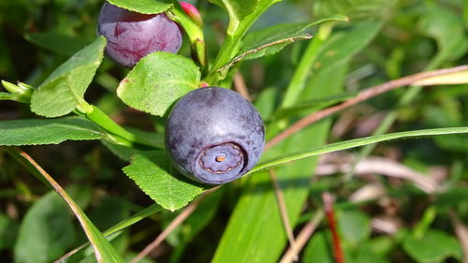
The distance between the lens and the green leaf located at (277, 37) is 0.067 metres.
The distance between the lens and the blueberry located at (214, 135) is 0.060 metres.
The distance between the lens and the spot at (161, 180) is 0.067 metres.
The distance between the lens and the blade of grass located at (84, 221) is 0.068 metres.
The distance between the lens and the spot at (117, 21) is 0.068 metres.
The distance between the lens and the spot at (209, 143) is 0.060 metres.
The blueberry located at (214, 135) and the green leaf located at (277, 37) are 0.012 metres apart.
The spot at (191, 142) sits 0.061 metres from the camera.
